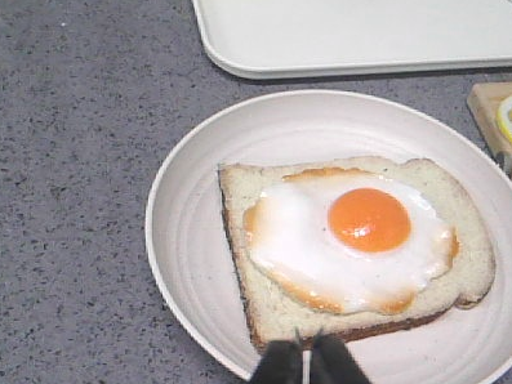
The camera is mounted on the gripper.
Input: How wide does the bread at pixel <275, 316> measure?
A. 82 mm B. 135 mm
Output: B. 135 mm
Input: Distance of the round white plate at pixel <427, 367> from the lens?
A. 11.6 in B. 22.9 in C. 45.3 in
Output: A. 11.6 in
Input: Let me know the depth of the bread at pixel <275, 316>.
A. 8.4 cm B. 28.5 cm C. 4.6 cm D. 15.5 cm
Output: B. 28.5 cm
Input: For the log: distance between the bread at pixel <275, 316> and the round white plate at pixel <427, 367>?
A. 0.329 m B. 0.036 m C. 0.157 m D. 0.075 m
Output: D. 0.075 m
